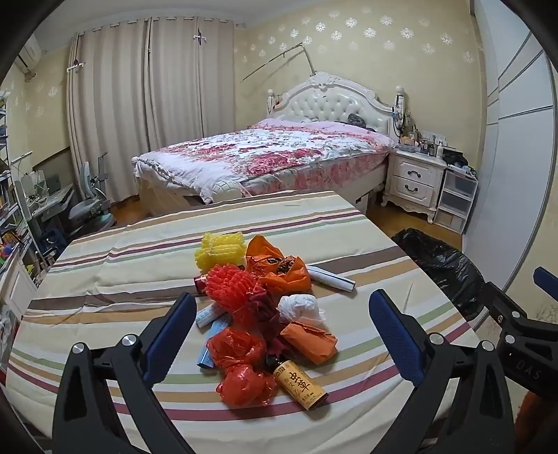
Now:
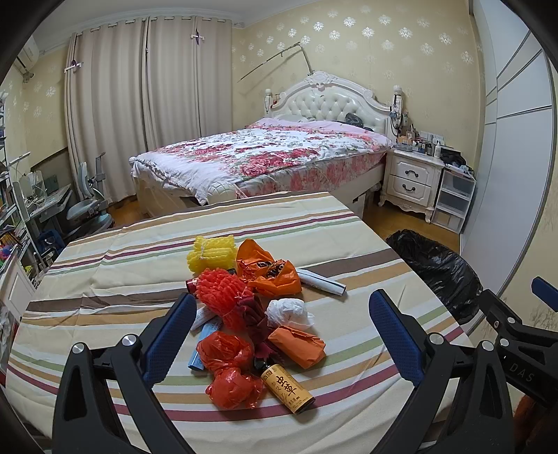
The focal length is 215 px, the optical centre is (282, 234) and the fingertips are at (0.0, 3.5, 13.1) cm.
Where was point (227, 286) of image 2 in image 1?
[239, 281]
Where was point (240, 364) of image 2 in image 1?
[252, 361]
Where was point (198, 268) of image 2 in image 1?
[206, 264]
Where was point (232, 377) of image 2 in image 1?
[244, 374]
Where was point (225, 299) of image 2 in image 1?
[236, 295]
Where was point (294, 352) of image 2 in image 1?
[306, 348]
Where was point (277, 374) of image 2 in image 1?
[289, 370]
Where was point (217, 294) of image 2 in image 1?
[228, 290]
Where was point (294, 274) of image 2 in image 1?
[304, 270]
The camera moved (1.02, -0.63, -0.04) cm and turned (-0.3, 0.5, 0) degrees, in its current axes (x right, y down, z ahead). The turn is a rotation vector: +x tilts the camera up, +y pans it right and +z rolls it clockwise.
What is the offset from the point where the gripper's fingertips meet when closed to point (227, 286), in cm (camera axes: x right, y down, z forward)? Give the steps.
In image 1: (239, 281)
Lens distortion: small
With the camera's turn undone = (239, 281) rotated by (0.3, -0.5, 0) degrees = (237, 280)
Shift in x = 237 - 227 = 10 px
Pixels from centre = 237 - 282 = -45 px
Depth = (focal length * move right - pixels from centre * move ahead) / shift = (215 * 1.02 - (-45) * (-0.04)) / 10 = (219.3 - 1.8) / 10 = 217.5 / 10 = 21.8 cm
Right of the camera ≈ -5.7 cm
Down from the camera ≈ 5.4 cm
Offset = (right, down, depth) - fingertips = (-5.7, 5.4, 21.8) - (0.0, 3.5, 13.1) = (-5.7, 1.9, 8.7) cm
Between the fingers? no
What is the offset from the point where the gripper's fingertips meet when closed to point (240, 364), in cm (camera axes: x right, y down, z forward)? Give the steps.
In image 1: (252, 361)
Lens distortion: too large to triangulate
Estimated depth ≈ 16.6 cm
Right of the camera ≈ -3.8 cm
Down from the camera ≈ 11.8 cm
Offset = (right, down, depth) - fingertips = (-3.8, 11.8, 16.6) - (0.0, 3.5, 13.1) = (-3.8, 8.3, 3.5) cm
Between the fingers? no
